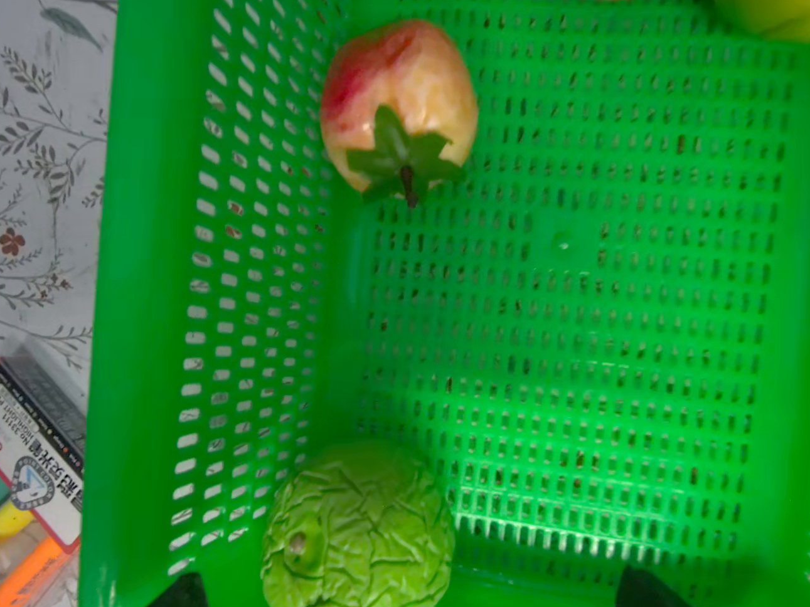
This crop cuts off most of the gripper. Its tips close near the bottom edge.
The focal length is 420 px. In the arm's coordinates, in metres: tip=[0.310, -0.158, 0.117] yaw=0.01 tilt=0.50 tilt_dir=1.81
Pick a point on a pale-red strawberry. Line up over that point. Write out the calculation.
Pale-red strawberry: at (397, 102)
Where the gripper would land: (428, 512)
Gap right in the image ≈ -0.010 m
Gap up in the image ≈ 0.133 m
Image right, in the arm's axes = (cos(yaw), sin(yaw)) = (cos(0.01), sin(0.01)) = (1.000, 0.010)
Image up, in the arm's axes = (-sin(yaw), cos(yaw)) = (-0.010, 1.000)
Move = gap right × image right + gap up × image up = -0.010 × (1.000, 0.010) + 0.133 × (-0.010, 1.000) = (-0.011, 0.133) m
Target = tip + move = (0.310, -0.158) + (-0.011, 0.133) = (0.299, -0.025) m
Length of the move = √((-0.011)² + 0.133²) = 0.133 m
Lined up before moving (within 0.02 m)? 0.133 ≥ 0.02, so no
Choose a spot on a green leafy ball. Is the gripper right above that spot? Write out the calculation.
Green leafy ball: at (357, 544)
Where the gripper would land: (428, 512)
Gap right in the image ≈ -0.022 m
Gap up in the image ≈ -0.006 m
Image right, in the arm's axes = (cos(yaw), sin(yaw)) = (cos(0.01), sin(0.01)) = (1.000, 0.010)
Image up, in the arm's axes = (-sin(yaw), cos(yaw)) = (-0.010, 1.000)
Move = gap right × image right + gap up × image up = -0.022 × (1.000, 0.010) + (-0.006) × (-0.010, 1.000) = (-0.022, -0.006) m
Target = tip + move = (0.310, -0.158) + (-0.022, -0.006) = (0.288, -0.164) m
Length of the move = √((-0.022)² + (-0.006)²) = 0.023 m
Lined up (within 0.02 m)? 0.023 ≥ 0.02, so no
